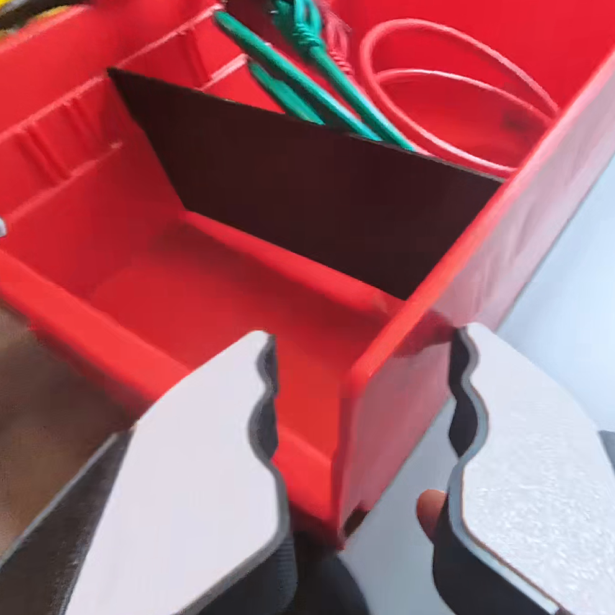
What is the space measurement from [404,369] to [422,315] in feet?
0.051

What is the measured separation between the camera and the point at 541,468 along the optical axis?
7.7 centimetres

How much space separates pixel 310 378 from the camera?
21.2cm

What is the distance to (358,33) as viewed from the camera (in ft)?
1.098

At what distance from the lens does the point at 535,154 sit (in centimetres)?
13.2

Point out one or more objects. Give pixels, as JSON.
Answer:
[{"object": "red cord coil", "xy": [456, 82]}]

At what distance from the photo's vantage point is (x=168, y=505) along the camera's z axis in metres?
0.077

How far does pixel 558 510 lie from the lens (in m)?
0.069

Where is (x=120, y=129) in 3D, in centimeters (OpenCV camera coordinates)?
(-8.3, -7.9, 25.7)

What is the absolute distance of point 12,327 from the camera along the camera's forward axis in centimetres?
27.4

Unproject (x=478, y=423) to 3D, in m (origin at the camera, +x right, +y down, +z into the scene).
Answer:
(0.032, 0.022, 0.088)

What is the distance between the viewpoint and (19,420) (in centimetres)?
23.3
